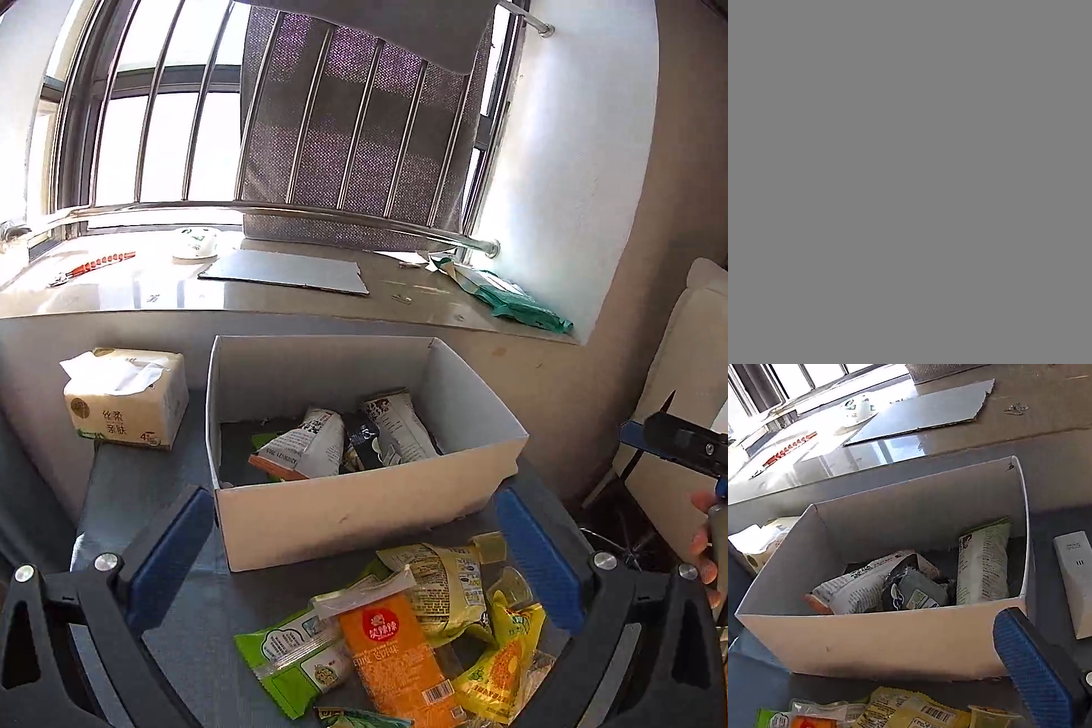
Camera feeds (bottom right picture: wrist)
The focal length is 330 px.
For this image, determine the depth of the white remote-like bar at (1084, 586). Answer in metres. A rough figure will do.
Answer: 0.30
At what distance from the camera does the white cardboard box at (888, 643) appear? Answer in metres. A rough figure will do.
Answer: 0.27
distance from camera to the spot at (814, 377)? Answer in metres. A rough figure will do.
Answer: 0.84
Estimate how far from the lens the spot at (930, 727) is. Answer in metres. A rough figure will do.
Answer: 0.25
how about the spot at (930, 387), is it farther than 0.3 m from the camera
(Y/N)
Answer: Y
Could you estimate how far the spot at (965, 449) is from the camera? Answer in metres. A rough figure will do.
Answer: 0.42
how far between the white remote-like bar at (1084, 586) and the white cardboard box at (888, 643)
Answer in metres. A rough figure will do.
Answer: 0.20
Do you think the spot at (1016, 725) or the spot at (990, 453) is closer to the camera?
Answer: spot at (1016, 725)
